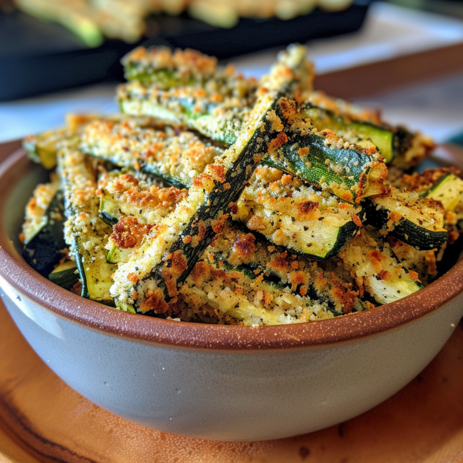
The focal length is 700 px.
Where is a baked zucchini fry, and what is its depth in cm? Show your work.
Position in the image: (200, 208)
Edges: (127, 307), (303, 57)
Apparent size = √((303 - 127)² + (307 - 57)²) = 306 px
Physical size ≈ 9.5 cm
Distance from the camera = focal length × physical size / apparent size = 700 × 9.5 / 306 = 21.7 cm
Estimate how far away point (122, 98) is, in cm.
28.6
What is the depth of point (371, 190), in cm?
22.3
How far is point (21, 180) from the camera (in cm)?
29.1
